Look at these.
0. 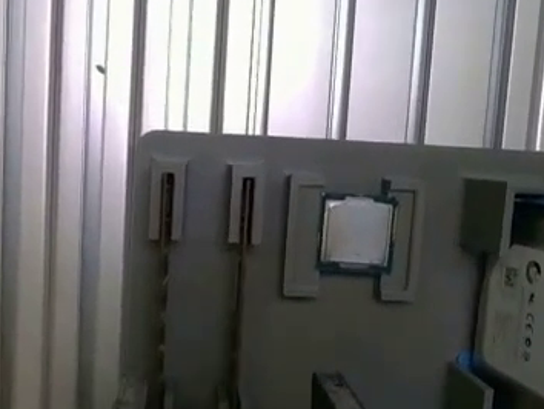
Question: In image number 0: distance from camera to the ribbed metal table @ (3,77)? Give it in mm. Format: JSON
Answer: {"answer_mm": 281}

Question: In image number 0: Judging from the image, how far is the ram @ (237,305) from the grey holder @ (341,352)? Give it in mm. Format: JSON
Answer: {"answer_mm": 58}

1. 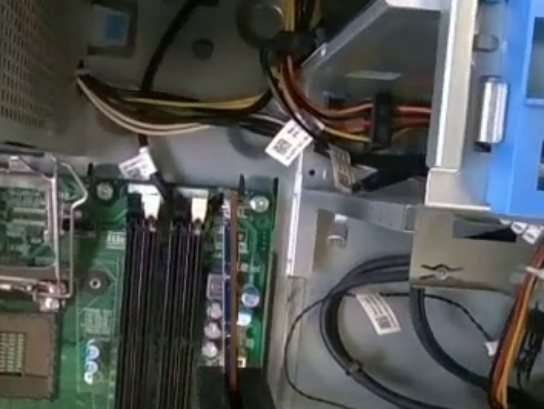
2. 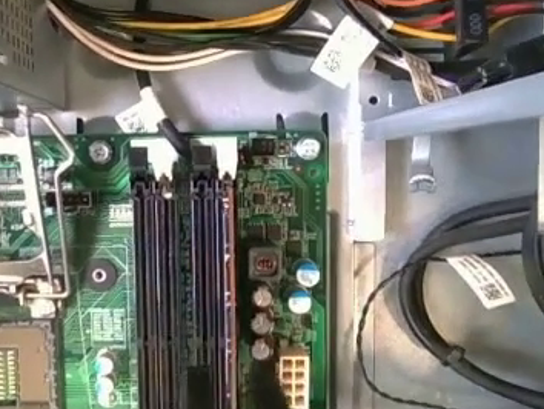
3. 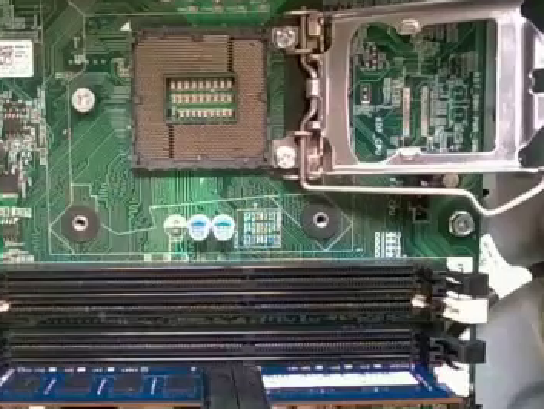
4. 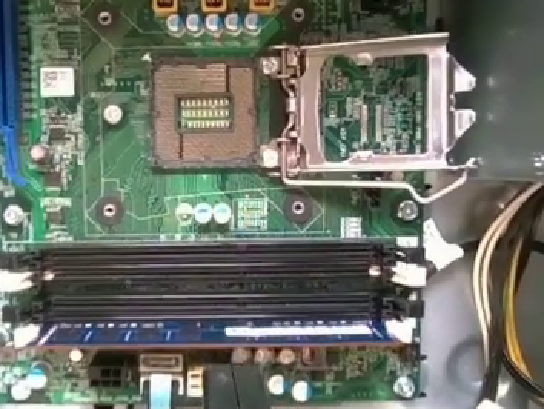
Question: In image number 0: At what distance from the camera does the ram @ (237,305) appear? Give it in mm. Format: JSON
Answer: {"answer_mm": 295}

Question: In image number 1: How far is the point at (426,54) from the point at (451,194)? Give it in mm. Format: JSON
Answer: {"answer_mm": 61}

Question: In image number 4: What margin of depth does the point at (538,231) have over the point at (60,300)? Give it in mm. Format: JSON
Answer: {"answer_mm": 36}

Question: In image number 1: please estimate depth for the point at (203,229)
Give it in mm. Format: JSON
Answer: {"answer_mm": 281}

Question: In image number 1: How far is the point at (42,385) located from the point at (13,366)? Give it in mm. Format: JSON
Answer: {"answer_mm": 17}

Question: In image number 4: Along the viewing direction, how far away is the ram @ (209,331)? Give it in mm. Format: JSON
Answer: {"answer_mm": 229}

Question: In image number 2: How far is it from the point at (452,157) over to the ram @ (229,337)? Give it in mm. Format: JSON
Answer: {"answer_mm": 106}

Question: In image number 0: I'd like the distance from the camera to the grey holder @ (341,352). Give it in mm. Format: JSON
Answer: {"answer_mm": 307}

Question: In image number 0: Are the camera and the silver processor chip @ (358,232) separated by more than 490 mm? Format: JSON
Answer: {"answer": false}

